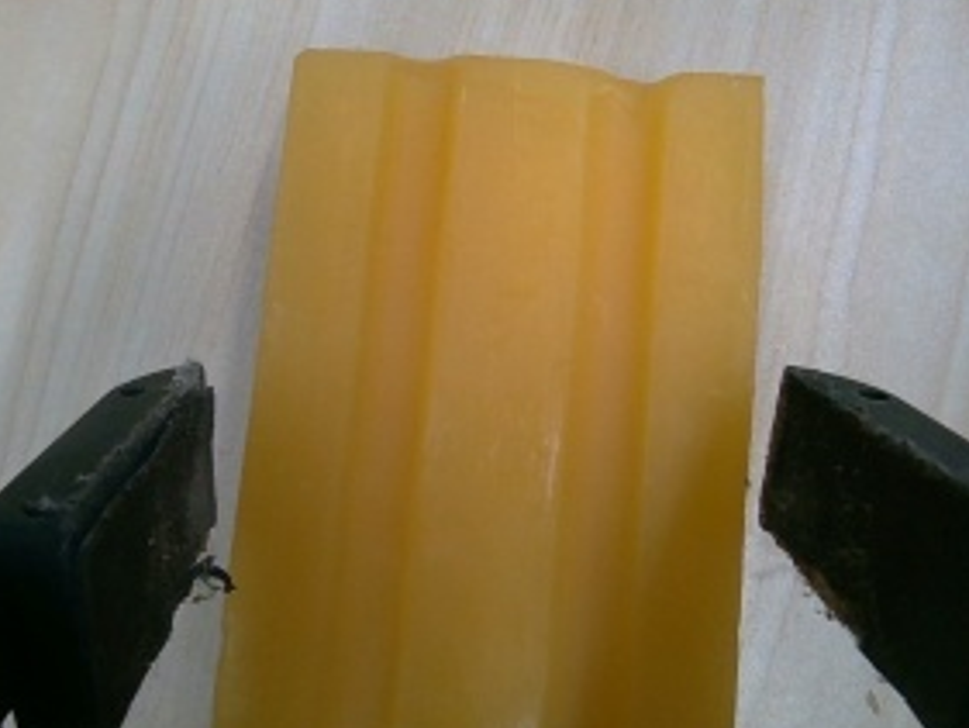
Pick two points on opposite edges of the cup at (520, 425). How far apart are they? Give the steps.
Actual size ≈ 7.0 cm
Edges: (252, 409), (751, 439)
Size in the image = sqrt((751 - 252)^2 + (439 - 409)^2) = 500 px
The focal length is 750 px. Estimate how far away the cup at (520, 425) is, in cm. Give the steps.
Depth = focal length * actual size / size in the image = 750 * 7.0 / 500 = 10.5 cm
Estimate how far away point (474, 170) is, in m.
0.109
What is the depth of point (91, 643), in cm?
6.6
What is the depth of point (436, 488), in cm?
10.4
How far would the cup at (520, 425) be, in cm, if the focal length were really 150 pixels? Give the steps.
Depth = focal length * actual size / size in the image = 150 * 7.0 / 500 = 2.1 cm
